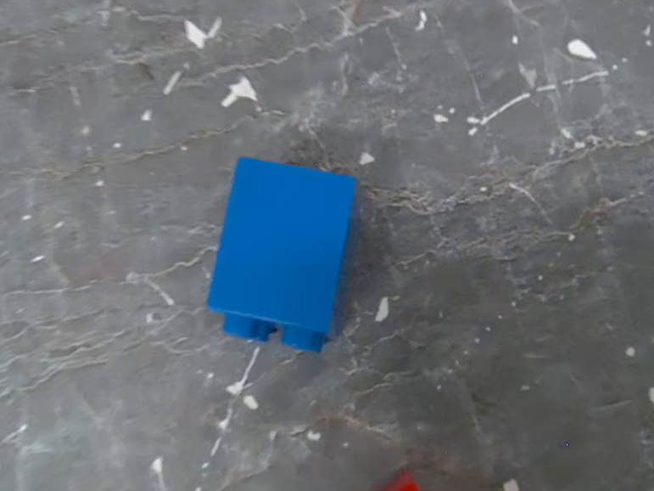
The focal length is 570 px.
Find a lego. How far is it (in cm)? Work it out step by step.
Pixel: (274, 289)
Opposite edges: (220, 244), (341, 265)
Span in pixels = √((341 − 220)² + (265 − 244)²) = 123 px
Real span ≈ 3.1 cm
Depth = focal length × real span / span in pixels = 570 × 3.1 / 123 = 14.4 cm
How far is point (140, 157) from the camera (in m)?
0.18
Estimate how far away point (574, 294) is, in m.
0.17
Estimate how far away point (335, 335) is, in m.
0.17
